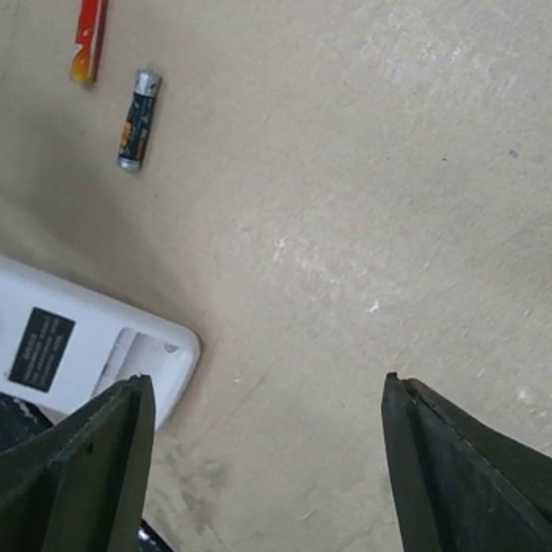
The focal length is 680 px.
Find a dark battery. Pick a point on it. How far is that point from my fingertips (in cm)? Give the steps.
Where the fingertips would meet: pixel (268, 376), depth ≈ 14.8 cm
Dark battery: pixel (146, 80), depth ≈ 28.0 cm
Ahead = object depth − fingertip depth = 28.0 − 14.8 = 13.2 cm
Right of the fingertips ≈ -5.2 cm
Down from the fingertips ≈ -9.8 cm
Distance = √(ahead² + right² + down²) = √(13.2² + (-5.2)² + (-9.8)²) = 17.2 cm
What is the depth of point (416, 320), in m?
0.23
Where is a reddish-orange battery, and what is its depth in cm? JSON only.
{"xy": [91, 19], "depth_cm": 29.5}
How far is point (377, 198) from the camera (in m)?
0.24
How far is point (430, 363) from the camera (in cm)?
23.1
